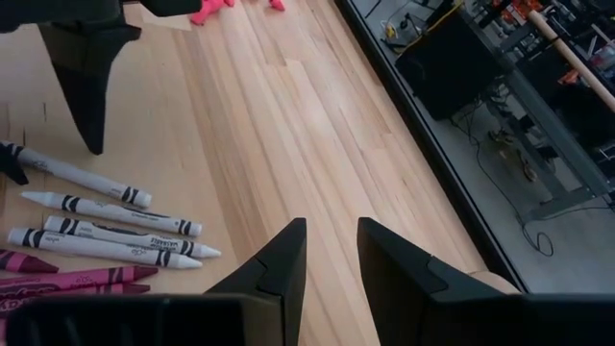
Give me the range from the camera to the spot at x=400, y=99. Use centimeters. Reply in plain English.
Maybe 41.1 cm.

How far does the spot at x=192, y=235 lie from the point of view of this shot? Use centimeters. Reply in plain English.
Maybe 19.5 cm.

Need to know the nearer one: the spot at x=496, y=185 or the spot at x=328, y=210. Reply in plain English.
It's the spot at x=328, y=210.

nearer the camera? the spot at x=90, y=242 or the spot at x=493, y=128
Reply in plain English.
Going with the spot at x=90, y=242.

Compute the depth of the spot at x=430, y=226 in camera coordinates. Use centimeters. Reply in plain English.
Around 32.7 cm.

